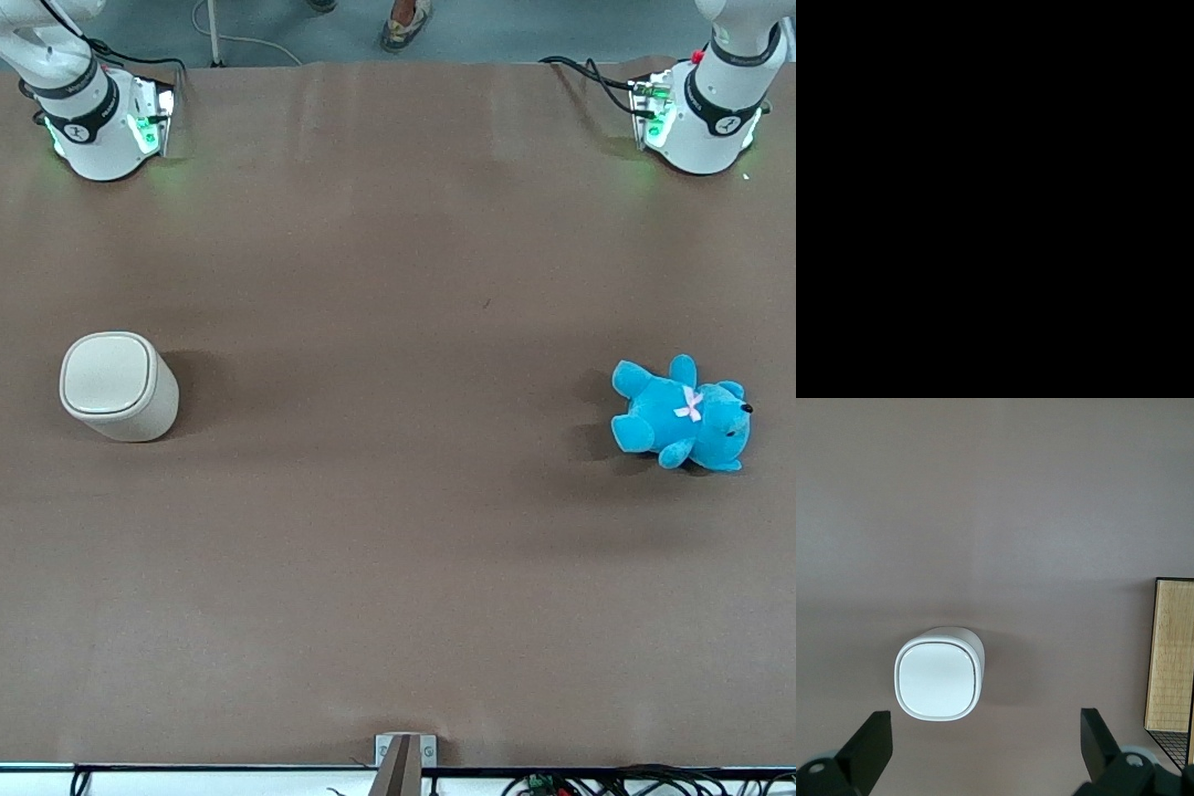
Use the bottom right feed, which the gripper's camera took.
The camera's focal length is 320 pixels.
I need to line up with the trash can at x=940, y=673. How far sideways in centimeters? Just the number. Positive means right. -9.8
How far ahead, along the approach direction, is the trash can at x=940, y=673 from the gripper fingers in centimeters? Just the number. 32.1
